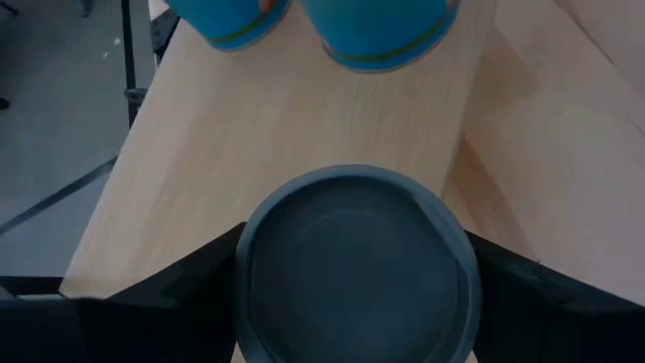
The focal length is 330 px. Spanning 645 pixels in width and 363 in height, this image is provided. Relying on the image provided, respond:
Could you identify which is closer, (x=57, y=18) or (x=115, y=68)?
(x=115, y=68)

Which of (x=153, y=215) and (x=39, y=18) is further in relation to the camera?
(x=39, y=18)

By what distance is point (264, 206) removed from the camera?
0.085 metres

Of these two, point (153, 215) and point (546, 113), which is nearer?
point (153, 215)

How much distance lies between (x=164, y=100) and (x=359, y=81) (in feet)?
0.408

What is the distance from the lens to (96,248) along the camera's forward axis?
0.186 metres

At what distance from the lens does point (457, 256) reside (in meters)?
0.078

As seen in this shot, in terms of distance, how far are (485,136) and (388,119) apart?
0.531ft

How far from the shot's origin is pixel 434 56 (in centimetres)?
13.6

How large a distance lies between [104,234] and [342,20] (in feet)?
0.571

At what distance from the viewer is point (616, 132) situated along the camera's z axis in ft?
0.746

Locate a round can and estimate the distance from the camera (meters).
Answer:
(355, 264), 0.085 meters

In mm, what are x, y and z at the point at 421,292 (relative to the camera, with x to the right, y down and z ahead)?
(24, 27, 81)

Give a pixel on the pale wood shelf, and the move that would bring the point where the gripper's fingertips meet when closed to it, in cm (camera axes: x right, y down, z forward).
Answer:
[251, 130], offset (-4.7, -4.6, 5.4)

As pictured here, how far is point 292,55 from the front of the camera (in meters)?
0.167

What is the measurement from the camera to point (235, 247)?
0.084 m

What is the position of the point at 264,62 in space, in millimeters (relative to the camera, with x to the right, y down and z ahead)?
(-32, -66, 174)

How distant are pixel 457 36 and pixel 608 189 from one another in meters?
0.175

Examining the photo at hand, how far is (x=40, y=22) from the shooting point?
257.5 cm
